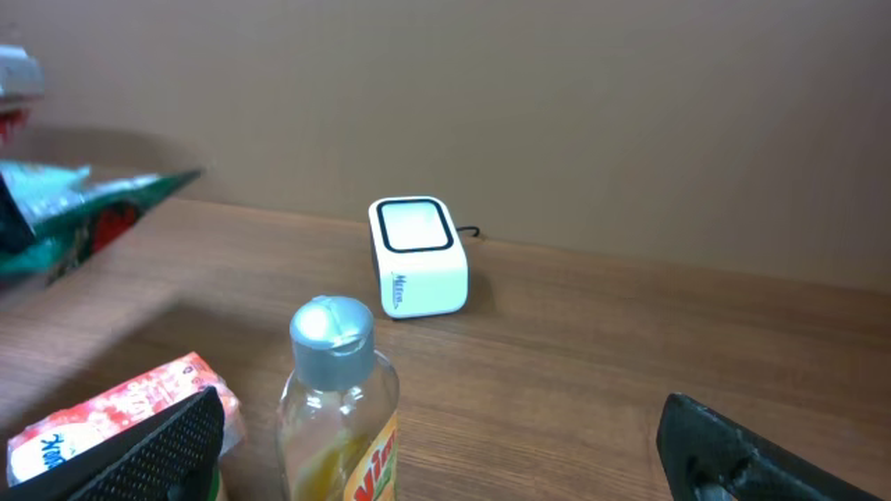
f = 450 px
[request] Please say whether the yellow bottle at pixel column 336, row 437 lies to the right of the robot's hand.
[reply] Nope
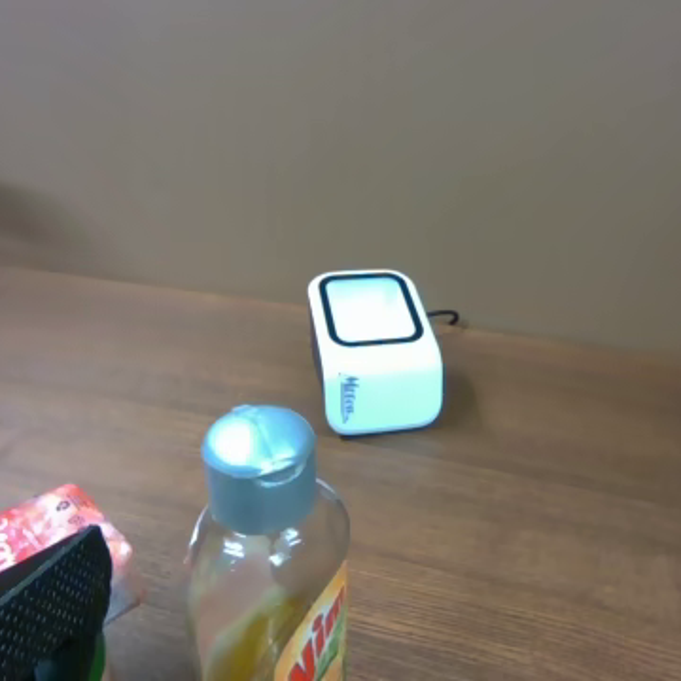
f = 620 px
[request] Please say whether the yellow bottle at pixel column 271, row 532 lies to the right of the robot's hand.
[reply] Nope
